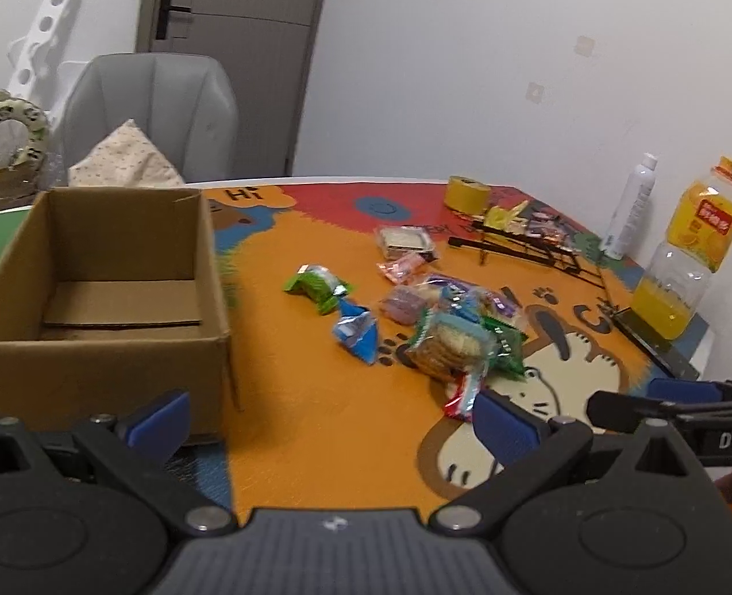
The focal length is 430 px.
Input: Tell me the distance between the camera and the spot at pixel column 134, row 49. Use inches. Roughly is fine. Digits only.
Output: 58
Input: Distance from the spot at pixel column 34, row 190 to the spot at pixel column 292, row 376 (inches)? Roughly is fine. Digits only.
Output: 65
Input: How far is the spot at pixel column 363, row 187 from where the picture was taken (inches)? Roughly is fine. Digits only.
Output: 30
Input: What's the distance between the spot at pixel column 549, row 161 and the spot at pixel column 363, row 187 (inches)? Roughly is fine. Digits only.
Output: 23
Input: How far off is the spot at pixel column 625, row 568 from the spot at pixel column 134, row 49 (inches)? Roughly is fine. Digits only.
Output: 83
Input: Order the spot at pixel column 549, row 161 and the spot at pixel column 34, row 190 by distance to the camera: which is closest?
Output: spot at pixel column 549, row 161
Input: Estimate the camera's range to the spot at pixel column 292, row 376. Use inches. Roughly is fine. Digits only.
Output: 14
